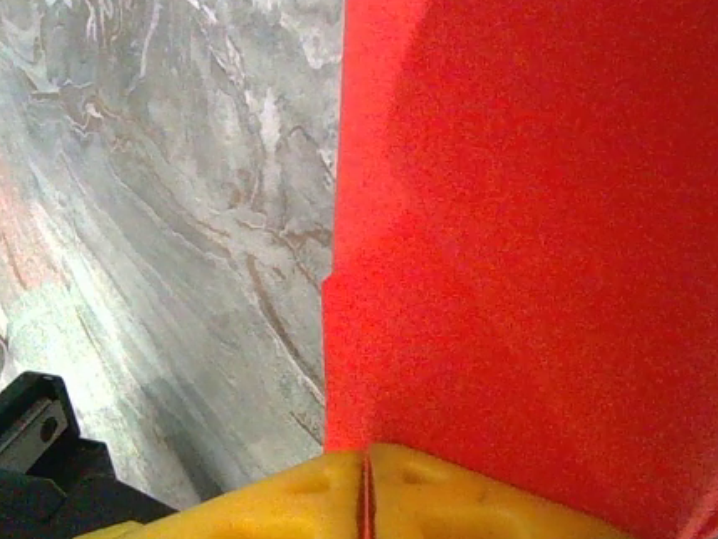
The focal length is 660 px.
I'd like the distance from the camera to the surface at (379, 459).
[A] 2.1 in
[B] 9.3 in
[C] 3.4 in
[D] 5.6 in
[C] 3.4 in
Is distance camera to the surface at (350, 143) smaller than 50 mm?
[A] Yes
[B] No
[B] No
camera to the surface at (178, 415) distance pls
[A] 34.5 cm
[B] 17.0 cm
[B] 17.0 cm
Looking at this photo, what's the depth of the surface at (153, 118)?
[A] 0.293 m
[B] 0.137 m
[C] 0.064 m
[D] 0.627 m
[B] 0.137 m
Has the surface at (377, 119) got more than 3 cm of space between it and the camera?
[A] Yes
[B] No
[A] Yes
